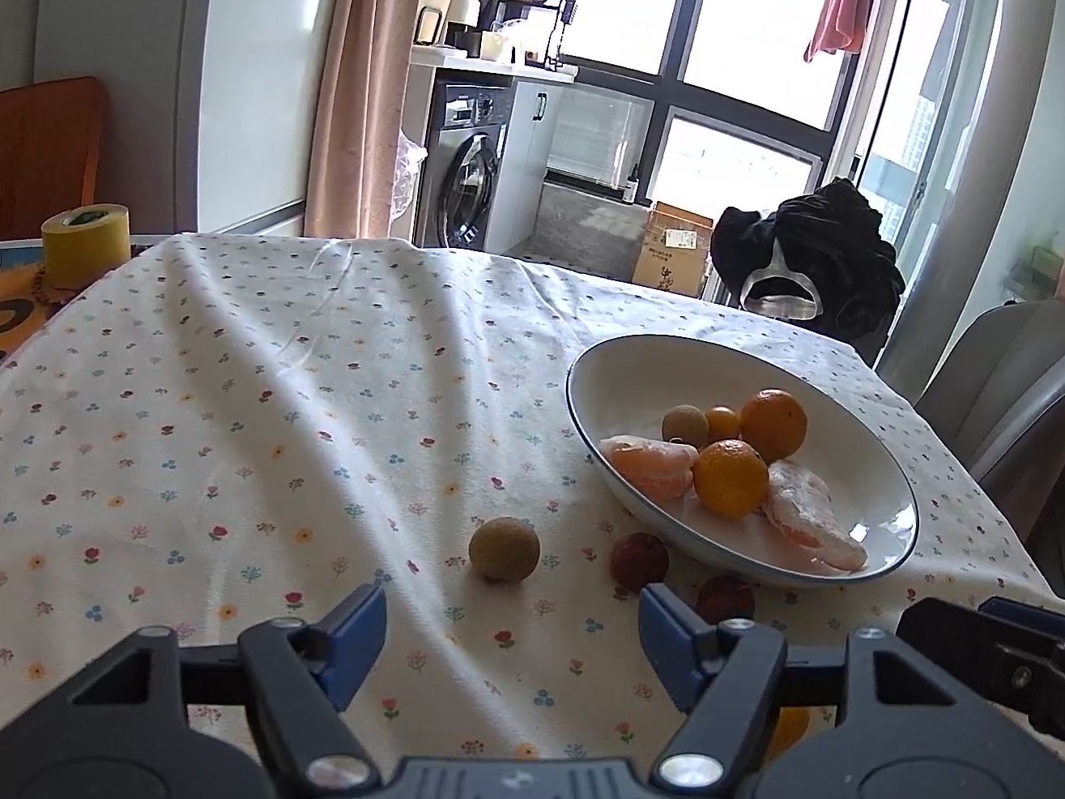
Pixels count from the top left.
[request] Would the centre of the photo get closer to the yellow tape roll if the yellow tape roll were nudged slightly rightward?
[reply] yes
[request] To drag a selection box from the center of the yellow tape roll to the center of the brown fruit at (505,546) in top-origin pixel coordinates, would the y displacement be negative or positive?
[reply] positive
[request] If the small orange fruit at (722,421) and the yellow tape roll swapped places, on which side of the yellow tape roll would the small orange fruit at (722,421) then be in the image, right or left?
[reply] left
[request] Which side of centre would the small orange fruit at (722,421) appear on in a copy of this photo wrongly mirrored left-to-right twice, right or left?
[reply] right
